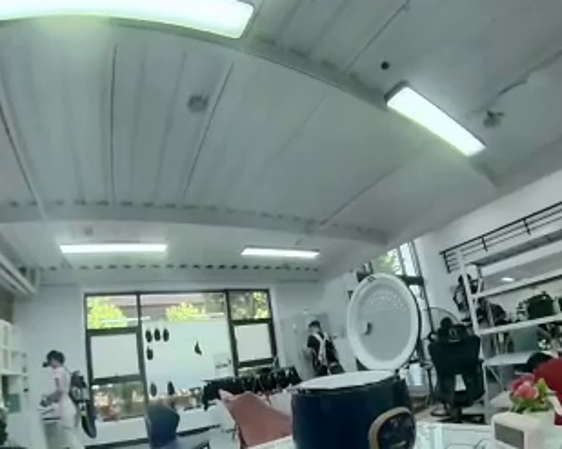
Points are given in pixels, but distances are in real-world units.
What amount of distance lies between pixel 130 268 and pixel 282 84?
386.7cm

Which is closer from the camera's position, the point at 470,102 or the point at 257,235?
the point at 470,102

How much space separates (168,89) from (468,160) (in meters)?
3.09

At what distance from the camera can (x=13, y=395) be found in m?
2.19

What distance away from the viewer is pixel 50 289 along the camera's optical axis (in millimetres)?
3610

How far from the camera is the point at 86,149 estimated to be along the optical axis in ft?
6.92

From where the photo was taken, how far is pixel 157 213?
3.02 metres

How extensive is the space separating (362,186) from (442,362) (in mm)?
2187

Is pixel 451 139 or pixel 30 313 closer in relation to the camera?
pixel 451 139

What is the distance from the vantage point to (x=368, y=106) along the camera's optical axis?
2373 millimetres

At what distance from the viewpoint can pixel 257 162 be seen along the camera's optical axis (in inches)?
110.46

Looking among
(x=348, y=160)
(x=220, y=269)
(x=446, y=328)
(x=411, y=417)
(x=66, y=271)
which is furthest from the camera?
(x=220, y=269)

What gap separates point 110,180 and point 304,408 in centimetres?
278.4

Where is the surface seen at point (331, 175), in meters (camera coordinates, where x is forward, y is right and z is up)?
(3.182, 0.560, 0.552)

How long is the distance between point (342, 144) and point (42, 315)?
16.035ft

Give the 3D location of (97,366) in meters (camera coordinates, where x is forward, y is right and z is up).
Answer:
(3.507, -3.040, -2.138)

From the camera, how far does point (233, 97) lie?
2.10 m

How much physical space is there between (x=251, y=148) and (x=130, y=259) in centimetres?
280.3

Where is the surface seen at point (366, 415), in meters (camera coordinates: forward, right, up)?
(0.430, 0.175, -0.349)

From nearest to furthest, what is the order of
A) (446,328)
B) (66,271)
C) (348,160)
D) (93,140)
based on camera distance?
(93,140), (446,328), (348,160), (66,271)

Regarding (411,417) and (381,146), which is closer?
(411,417)

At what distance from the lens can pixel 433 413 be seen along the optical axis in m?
2.89

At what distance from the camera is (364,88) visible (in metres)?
2.12
